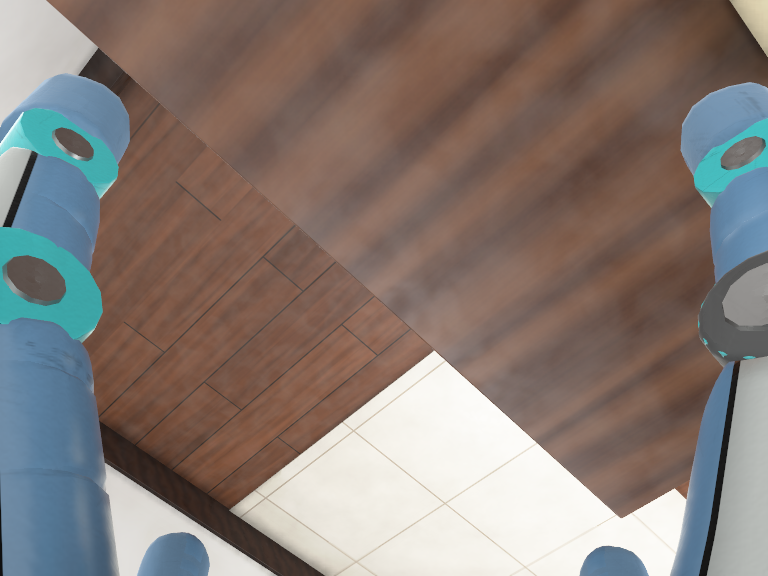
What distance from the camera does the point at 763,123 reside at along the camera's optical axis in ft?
0.267

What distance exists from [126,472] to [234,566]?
0.381 meters

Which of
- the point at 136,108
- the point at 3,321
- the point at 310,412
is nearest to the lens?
the point at 3,321

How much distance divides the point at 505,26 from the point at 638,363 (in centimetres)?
24.5

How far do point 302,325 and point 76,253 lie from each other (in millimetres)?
1387

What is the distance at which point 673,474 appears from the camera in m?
0.477

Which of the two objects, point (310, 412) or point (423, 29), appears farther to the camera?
point (310, 412)

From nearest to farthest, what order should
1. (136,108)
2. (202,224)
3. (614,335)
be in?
(614,335) < (136,108) < (202,224)

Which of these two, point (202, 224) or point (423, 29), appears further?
point (202, 224)

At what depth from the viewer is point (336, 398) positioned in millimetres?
1541

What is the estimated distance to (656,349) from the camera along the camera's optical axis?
42.4 centimetres

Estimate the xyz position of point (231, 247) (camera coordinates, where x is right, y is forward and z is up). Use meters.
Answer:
(-0.336, 1.357, 0.089)

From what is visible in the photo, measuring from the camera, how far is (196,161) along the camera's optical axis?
4.163 feet

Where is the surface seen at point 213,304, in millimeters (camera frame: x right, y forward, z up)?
(-395, 1426, -38)

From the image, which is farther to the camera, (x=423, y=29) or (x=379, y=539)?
(x=379, y=539)

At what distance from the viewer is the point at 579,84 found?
0.345 metres

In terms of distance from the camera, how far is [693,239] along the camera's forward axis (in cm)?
38.6

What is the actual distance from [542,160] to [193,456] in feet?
4.956

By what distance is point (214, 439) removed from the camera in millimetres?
1616

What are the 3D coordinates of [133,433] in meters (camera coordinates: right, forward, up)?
(-0.658, 1.616, -0.382)

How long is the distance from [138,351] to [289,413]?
39.9 centimetres

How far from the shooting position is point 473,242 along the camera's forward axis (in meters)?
0.392

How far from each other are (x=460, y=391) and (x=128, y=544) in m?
0.867
